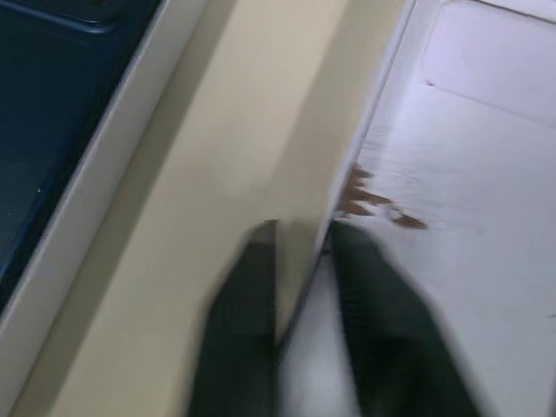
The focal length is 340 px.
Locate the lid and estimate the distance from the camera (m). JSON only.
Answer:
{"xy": [469, 200], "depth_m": 0.109}

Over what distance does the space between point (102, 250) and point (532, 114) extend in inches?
5.86

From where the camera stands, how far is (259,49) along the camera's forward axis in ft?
0.414

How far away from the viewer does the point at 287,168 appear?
0.113 meters

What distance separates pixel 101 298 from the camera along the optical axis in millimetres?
104

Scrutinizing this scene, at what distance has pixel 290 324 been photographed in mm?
89

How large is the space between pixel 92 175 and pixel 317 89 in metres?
0.078

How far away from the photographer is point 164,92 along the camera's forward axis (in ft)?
0.393

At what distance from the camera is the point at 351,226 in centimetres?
10.0

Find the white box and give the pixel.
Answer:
[114,174]

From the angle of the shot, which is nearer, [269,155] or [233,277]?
[233,277]

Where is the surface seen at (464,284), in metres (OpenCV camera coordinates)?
(0.057, 0.023, 0.102)

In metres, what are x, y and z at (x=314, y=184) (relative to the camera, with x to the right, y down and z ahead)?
(0.013, -0.008, 0.111)

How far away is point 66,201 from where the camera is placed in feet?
0.286

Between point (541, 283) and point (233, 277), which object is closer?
point (233, 277)

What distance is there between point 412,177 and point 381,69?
40 millimetres

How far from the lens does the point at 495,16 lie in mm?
124
